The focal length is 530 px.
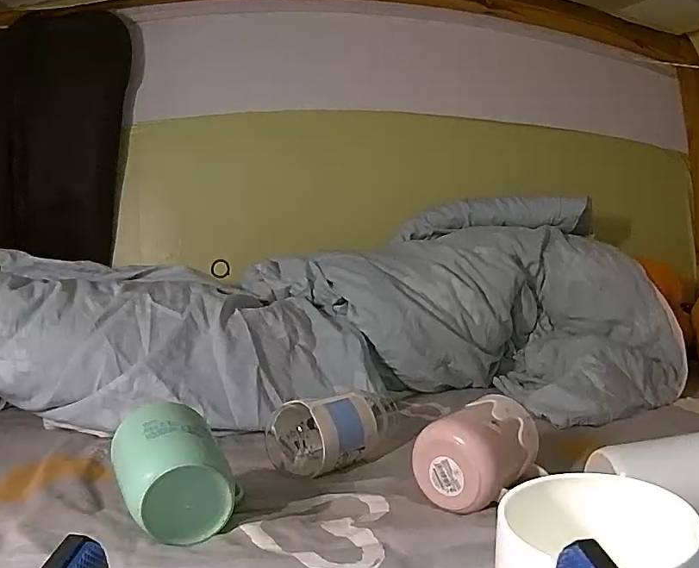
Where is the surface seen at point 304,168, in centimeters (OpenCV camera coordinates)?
(-9.2, -24.6, 110.2)

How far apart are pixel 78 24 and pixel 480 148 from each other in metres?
0.932

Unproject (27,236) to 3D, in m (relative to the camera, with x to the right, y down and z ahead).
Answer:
(-0.666, -0.128, 0.963)

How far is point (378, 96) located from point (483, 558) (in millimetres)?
1012

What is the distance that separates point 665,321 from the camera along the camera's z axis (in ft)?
2.747

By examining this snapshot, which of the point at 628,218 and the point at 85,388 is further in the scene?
the point at 628,218

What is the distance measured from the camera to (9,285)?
606 millimetres

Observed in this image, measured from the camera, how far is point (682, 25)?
3.564 ft

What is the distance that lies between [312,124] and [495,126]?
0.416 metres

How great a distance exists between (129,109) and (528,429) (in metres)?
1.022

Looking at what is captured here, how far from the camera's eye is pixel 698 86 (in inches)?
47.41

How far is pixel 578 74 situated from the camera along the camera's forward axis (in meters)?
1.203

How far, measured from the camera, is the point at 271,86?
1093mm

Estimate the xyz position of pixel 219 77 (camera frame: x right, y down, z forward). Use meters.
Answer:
(-0.273, -0.461, 1.076)

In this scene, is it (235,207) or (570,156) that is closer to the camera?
(235,207)

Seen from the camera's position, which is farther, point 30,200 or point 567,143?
point 567,143

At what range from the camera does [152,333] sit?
0.619 m

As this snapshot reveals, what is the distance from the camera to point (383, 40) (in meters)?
1.128

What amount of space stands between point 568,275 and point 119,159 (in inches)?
36.33

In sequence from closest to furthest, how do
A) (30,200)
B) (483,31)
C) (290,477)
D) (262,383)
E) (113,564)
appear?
(113,564) < (290,477) < (262,383) < (30,200) < (483,31)

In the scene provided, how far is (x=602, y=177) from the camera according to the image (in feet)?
3.977

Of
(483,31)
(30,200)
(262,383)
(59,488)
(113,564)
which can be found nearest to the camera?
(113,564)

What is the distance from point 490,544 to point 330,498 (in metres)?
0.149
